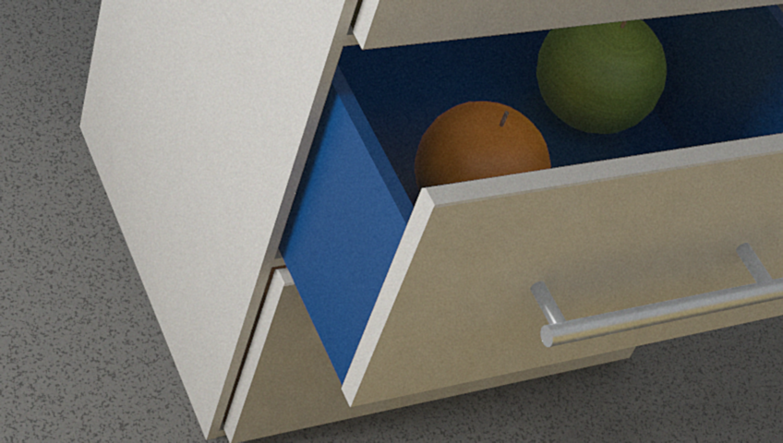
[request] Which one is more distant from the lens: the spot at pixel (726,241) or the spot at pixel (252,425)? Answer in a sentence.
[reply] The spot at pixel (252,425) is farther.
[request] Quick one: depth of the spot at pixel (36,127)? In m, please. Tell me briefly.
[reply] Roughly 1.176 meters.
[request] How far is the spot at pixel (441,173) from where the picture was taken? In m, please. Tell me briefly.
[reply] 0.923 meters from the camera.
